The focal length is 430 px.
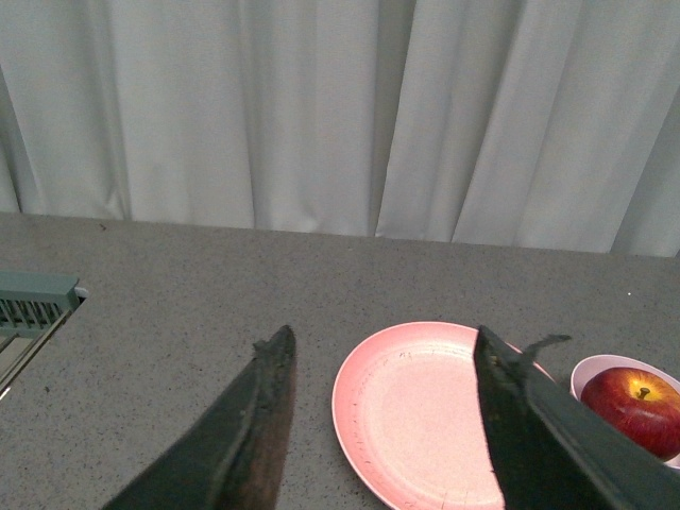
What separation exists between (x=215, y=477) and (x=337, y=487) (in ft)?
1.082

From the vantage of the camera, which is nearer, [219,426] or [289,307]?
[219,426]

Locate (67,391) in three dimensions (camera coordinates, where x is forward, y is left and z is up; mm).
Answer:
(420, 271, -130)

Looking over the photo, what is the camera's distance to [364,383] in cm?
43.0

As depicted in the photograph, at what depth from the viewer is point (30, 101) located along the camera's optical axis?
23.58 inches

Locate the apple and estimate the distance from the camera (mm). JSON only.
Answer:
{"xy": [638, 408], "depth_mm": 355}

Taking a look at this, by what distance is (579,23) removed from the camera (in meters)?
0.532

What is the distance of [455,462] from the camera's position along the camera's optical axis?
0.369 m

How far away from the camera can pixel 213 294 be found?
1.825ft

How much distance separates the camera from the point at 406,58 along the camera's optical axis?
21.07 inches

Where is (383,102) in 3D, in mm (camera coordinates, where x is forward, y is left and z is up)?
(597, -62, 224)

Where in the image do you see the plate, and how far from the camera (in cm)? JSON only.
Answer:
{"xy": [414, 408], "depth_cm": 41.4}

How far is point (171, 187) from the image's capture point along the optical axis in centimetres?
67.2

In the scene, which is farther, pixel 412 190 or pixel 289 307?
pixel 412 190

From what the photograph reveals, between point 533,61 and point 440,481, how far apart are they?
20.00 inches

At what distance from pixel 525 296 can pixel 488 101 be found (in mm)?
277

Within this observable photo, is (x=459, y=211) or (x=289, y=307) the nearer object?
(x=289, y=307)

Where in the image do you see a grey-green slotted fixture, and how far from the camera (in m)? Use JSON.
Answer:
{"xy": [33, 304], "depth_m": 0.555}

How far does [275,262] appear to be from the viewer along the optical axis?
62.4 centimetres

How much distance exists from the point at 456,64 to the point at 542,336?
36.9 cm
